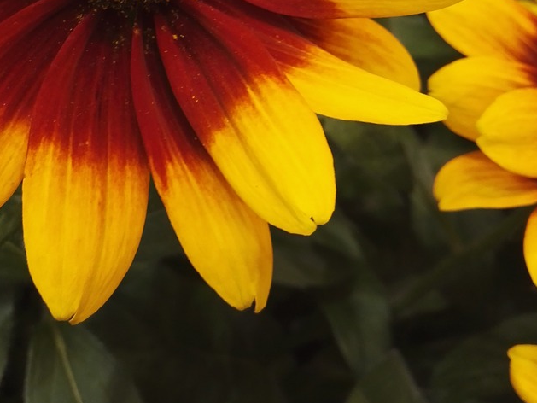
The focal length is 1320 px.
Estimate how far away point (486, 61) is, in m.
0.219
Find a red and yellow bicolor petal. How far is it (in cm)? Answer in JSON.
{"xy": [84, 174], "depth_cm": 18.3}
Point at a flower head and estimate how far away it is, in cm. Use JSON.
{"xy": [120, 1], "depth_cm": 19.9}
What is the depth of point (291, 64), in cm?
18.9
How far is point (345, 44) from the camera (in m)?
0.198
